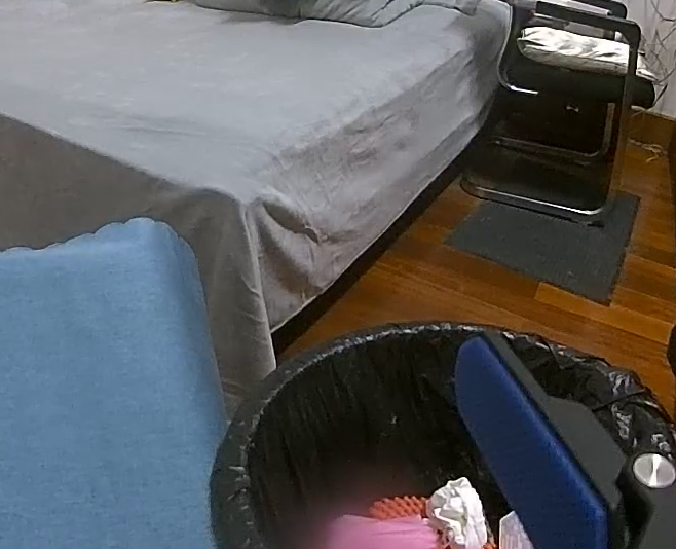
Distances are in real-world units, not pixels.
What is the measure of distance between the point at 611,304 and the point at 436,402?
116.1 centimetres

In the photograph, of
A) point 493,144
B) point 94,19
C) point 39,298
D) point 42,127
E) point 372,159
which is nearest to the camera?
point 39,298

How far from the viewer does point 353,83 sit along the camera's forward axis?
1307mm

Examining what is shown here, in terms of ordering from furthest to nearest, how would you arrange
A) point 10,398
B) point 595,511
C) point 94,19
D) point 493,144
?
point 493,144 > point 94,19 > point 10,398 > point 595,511

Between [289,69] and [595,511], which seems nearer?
[595,511]

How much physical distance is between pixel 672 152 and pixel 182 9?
2.004 m

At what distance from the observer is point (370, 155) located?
129.9 cm

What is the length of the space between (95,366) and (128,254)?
172 millimetres

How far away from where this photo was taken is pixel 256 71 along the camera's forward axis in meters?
1.318

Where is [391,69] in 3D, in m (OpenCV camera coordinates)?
(0.138, -0.475, 1.438)

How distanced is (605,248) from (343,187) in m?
0.967

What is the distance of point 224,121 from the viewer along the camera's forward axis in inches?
40.78

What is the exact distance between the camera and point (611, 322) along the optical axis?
58.17 inches

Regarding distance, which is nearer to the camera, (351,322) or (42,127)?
(42,127)

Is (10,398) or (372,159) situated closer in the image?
(10,398)

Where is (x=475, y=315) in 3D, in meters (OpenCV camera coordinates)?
(0.320, 0.100, 1.452)

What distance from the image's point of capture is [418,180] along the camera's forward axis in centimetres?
158.9

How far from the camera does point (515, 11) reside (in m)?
1.654

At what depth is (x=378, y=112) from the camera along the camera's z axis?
130.6cm

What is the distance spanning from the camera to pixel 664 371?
1.332 meters

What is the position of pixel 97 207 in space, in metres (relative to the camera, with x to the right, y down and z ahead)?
(-0.411, -0.110, 1.023)

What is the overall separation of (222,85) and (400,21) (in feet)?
2.899

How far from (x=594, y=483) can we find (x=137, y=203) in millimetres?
965
